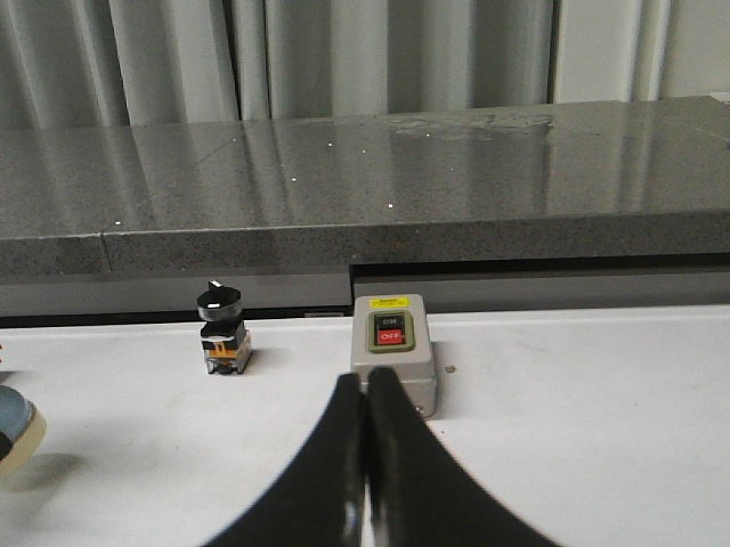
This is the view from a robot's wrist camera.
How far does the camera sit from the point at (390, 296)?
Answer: 46.2 cm
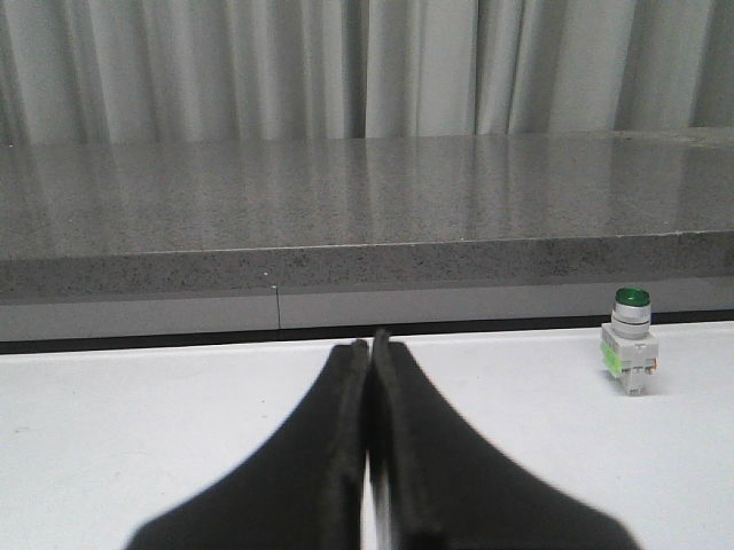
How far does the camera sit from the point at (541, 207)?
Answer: 60.8 cm
